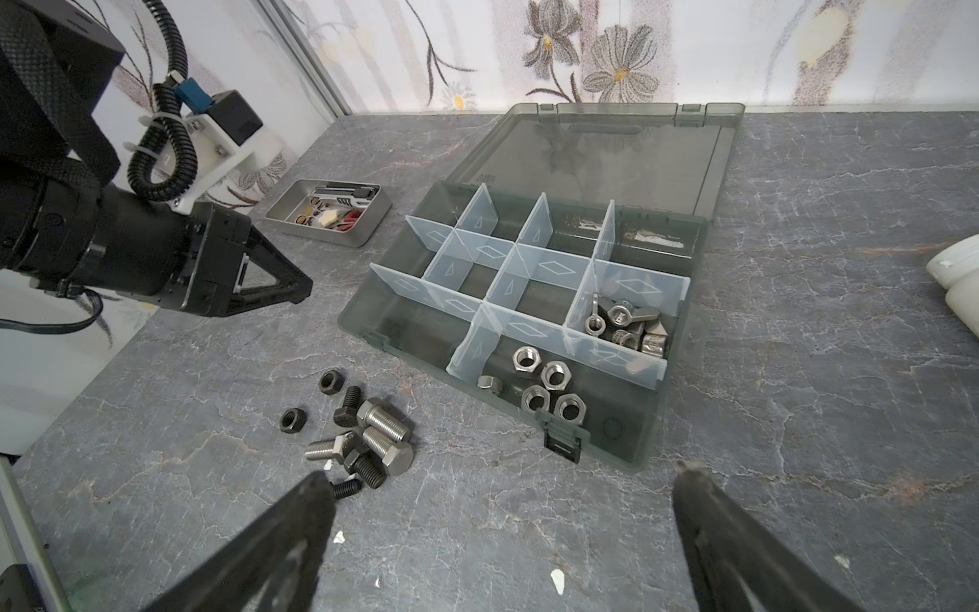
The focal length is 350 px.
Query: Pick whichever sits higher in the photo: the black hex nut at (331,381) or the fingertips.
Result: The black hex nut at (331,381) is higher in the photo.
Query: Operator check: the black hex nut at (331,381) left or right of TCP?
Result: Looks like left.
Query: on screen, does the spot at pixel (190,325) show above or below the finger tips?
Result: The spot at pixel (190,325) appears above the finger tips in the 2D image.
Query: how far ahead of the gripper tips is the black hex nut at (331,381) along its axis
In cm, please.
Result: About 22.8 cm.
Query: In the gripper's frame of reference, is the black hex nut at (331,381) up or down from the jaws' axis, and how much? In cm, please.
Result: Shift 15.1 cm down.
